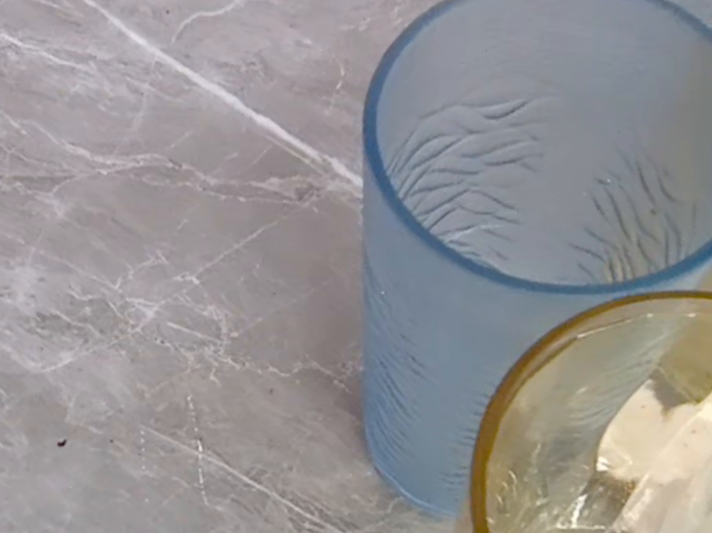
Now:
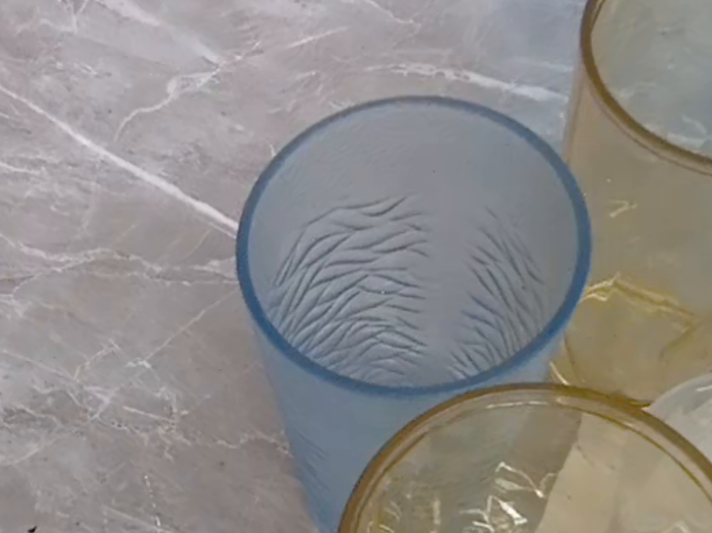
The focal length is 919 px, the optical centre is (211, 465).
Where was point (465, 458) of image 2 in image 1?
[600, 379]
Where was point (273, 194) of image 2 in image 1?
[398, 74]
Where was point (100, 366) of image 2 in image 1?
[144, 277]
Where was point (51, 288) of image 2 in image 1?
[94, 190]
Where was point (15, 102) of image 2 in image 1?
out of view
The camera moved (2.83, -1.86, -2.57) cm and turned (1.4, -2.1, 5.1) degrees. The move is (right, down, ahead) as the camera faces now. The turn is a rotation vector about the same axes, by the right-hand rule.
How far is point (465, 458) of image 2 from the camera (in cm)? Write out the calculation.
Match in image 1: (600, 379)
Lens distortion: small
Without the rotation = (600, 379) rotated by (-1.4, 2.1, -5.1) degrees = (631, 364)
Parallax in x = 631 − 465 = 166 px
Pixels from centre = 631 − 211 = 420 px
Depth = (focal length × move right − pixels from centre × move ahead) / parallax = (919 × 2.83 − 420 × (-2.57)) / 166 = (2600.77 − (-1079.4)) / 166 = 3680.17 / 166 = 22.2 cm
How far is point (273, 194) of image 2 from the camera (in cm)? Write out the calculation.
Match in image 1: (398, 74)
Lens distortion: small, but non-square pixels can throw off triangulation
Estimated depth ≈ 23.8 cm
